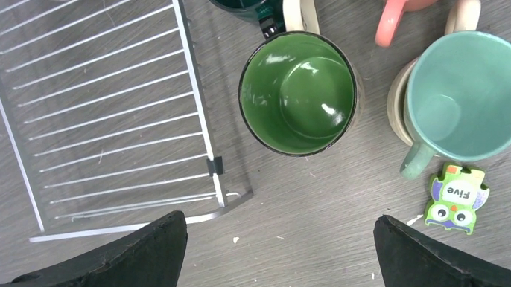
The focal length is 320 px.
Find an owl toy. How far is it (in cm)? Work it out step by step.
Location: (459, 192)
Endpoints: (449, 230), (464, 168)
Size in pixels = √((464 - 449)² + (230 - 168)²) = 64 px
True size ≈ 6.7 cm
Depth = focal length · true size / size in pixels = 320 · 6.7 / 64 = 33.5 cm
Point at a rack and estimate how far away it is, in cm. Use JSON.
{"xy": [97, 85], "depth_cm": 45.4}
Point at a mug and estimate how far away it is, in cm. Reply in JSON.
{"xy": [302, 93], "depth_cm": 36.6}
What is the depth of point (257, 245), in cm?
43.5
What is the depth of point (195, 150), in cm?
43.1
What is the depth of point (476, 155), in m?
0.216
